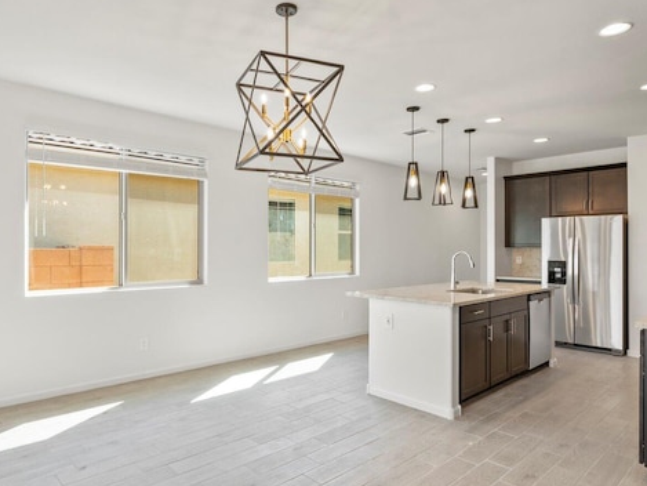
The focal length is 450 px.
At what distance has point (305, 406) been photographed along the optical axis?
12.4 ft

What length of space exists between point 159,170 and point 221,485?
3127 mm

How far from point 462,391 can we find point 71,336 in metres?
3.42

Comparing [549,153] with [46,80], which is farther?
[549,153]

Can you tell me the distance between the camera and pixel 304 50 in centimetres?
305

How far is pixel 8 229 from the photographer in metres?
3.53

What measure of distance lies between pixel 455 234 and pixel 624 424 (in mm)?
5481

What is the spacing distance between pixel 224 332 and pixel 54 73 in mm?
3032

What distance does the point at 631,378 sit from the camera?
4.87 metres

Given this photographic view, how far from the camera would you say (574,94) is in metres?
4.22

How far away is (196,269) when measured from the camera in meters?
4.96

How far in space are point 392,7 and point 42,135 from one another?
10.2 ft

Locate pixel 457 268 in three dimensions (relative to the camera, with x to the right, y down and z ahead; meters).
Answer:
(2.58, 0.50, 9.18)

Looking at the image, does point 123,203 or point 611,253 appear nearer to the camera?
point 123,203

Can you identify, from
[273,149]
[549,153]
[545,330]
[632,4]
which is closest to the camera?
[273,149]

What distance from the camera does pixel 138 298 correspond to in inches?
171

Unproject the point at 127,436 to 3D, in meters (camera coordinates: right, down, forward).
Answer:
(-1.38, 1.36, 3.06)

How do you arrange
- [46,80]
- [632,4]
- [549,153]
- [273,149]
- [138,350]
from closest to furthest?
[273,149], [632,4], [46,80], [138,350], [549,153]

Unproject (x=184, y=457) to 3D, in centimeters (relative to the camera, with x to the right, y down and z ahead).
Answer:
(-89, 136, 280)

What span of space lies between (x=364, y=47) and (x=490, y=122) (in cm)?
253

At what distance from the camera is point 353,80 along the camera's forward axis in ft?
12.1

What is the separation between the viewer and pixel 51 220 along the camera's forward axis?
390 centimetres

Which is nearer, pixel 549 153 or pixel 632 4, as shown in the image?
pixel 632 4
